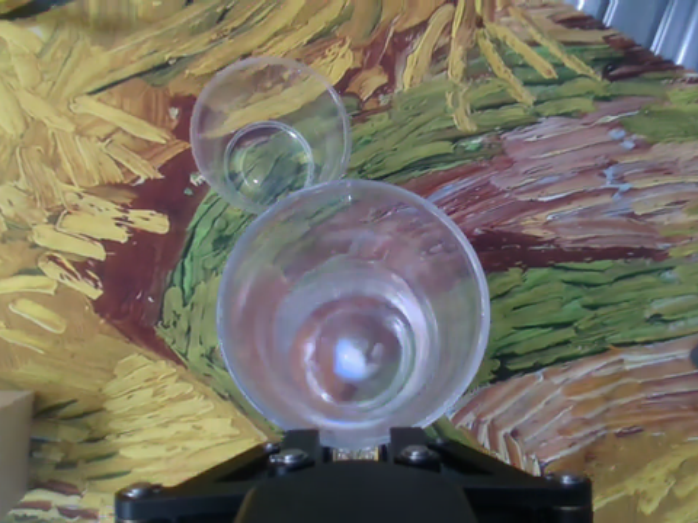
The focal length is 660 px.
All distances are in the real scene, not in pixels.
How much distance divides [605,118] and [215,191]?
25.9 cm

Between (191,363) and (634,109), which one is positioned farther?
(634,109)

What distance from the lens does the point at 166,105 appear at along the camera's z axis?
15.44 inches

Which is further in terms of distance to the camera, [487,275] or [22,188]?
[487,275]

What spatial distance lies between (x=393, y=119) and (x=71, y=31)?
0.20 meters

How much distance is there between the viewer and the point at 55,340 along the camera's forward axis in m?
0.38

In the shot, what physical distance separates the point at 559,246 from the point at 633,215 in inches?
2.23

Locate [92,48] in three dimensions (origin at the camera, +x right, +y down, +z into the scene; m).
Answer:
(-0.150, -0.125, 0.389)

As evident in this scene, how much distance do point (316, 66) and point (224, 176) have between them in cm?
9.0

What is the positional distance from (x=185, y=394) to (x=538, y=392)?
0.725 feet

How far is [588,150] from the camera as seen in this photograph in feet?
1.42

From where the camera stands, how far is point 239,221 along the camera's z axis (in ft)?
1.30

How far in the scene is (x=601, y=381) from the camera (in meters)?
0.43

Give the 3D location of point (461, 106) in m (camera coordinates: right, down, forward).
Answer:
(0.073, -0.100, 0.420)

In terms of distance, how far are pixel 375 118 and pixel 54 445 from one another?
26.9 cm

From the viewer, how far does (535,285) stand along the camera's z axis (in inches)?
16.67

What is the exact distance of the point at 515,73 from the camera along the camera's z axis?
1.398 ft

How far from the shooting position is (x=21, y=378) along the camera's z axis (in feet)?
1.24

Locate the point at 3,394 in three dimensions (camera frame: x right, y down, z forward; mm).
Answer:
(-188, 72, 365)

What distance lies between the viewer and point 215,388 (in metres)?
0.39

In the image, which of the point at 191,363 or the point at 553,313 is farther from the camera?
the point at 553,313
